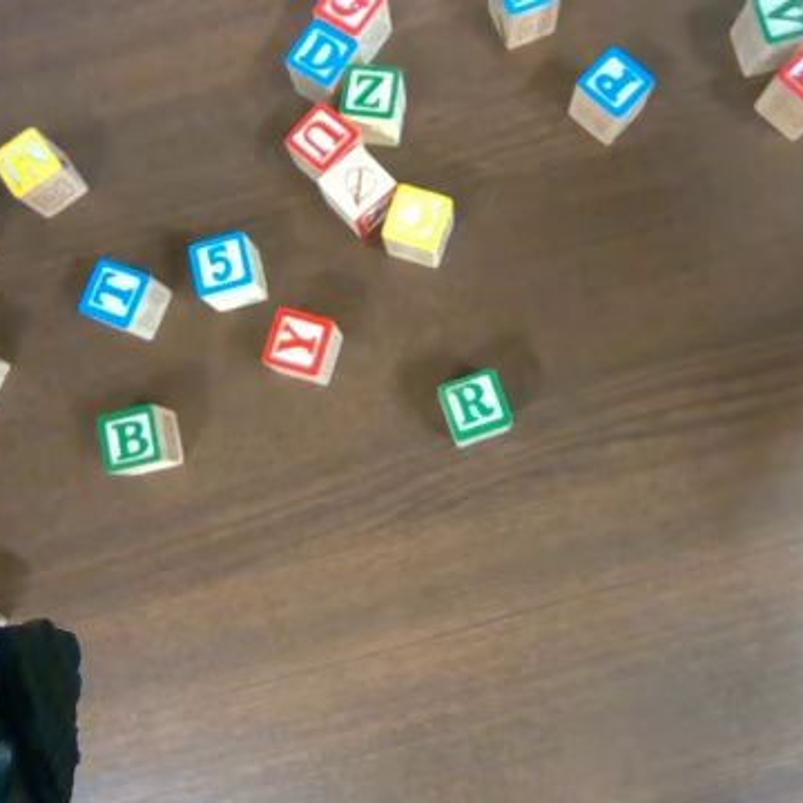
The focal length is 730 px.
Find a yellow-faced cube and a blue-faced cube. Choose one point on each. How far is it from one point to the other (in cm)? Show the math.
Yellow-faced cube: pixel (420, 213), depth: about 37.4 cm
Blue-faced cube: pixel (618, 81), depth: about 37.9 cm
Difference in the image plane: about 12.6 cm
Depth difference = 37.9 - 37.4 = 0.5 cm
Total distance = sqrt(difference in the image plane^2 + depth difference^2) = sqrt(12.6^2 + 0.5^2) = 12.6 cm
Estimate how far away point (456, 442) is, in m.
0.387
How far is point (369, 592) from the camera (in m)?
0.379
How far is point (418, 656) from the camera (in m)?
0.374
